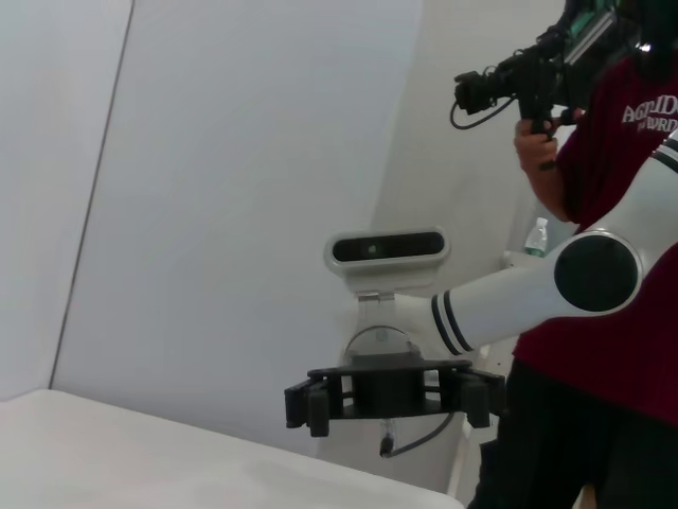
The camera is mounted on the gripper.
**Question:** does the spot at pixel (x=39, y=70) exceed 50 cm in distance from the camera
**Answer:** Yes.

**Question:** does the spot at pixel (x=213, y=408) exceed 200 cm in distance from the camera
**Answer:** No.

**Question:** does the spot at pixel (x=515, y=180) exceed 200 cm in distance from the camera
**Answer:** No.

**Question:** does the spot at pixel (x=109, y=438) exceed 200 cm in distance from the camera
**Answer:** No.

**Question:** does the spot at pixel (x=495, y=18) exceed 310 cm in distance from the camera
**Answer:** No.

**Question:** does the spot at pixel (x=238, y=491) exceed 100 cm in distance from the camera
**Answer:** No.

